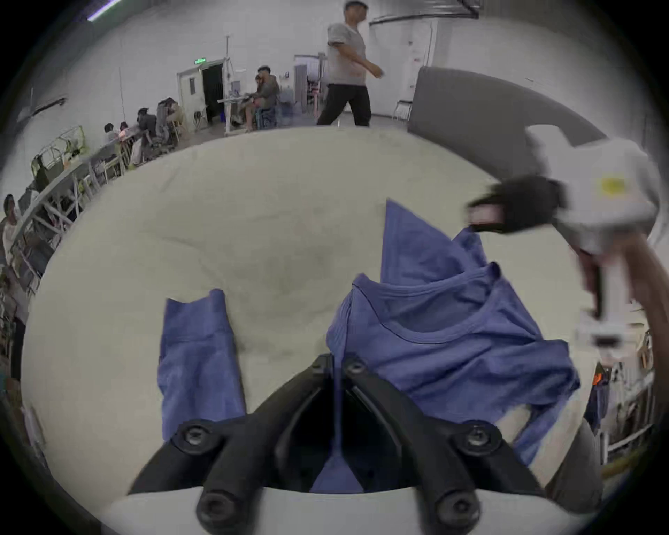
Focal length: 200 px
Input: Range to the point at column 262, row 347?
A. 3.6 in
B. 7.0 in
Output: B
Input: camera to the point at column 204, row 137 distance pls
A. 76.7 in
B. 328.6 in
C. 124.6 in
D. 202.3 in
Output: C
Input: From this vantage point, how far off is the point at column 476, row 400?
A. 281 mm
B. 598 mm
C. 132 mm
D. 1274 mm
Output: C
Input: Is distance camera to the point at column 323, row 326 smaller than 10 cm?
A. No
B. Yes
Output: A
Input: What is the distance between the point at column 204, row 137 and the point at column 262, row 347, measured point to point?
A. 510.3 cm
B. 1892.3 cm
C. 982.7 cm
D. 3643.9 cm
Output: A
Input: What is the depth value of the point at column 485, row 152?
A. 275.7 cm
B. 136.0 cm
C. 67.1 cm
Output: C
